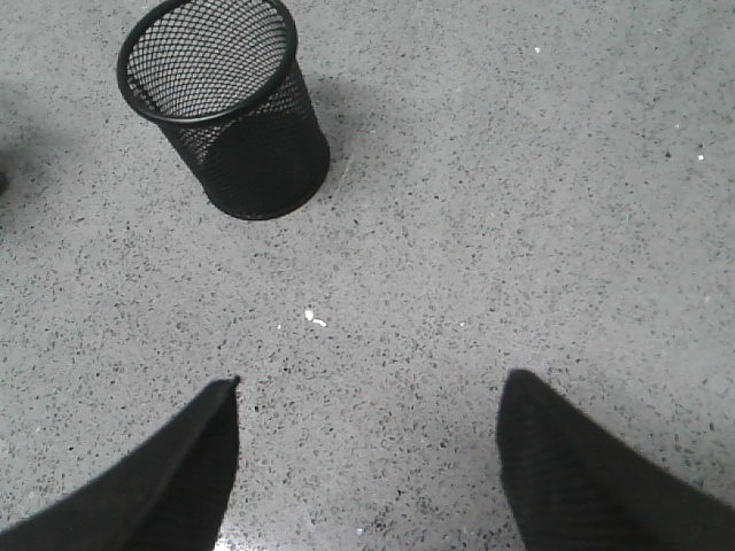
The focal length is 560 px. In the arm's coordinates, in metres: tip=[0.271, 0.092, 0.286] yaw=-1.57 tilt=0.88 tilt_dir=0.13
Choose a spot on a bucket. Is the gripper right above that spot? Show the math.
Bucket: at (224, 115)
Going straight down, the gripper lands at: (432, 506)
Error right in the picture ≈ -0.073 m
Error up in the picture ≈ 0.154 m
Picture right, in the arm's axes = (cos(yaw), sin(yaw)) = (cos(-1.57), sin(-1.57)) = (0.001, -1.000)
Picture up, in the arm's axes = (-sin(yaw), cos(yaw)) = (1.000, 0.001)
Move = error right × picture right + error up × picture up = -0.073 × (0.001, -1.000) + 0.154 × (1.000, 0.001) = (0.154, 0.073) m
Goal = tip + move = (0.271, 0.092) + (0.154, 0.073) = (0.425, 0.165) m
Length of the move = √(0.154² + 0.073²) = 0.170 m
Lined up (within 0.02 m)? 0.170 ≥ 0.02, so no
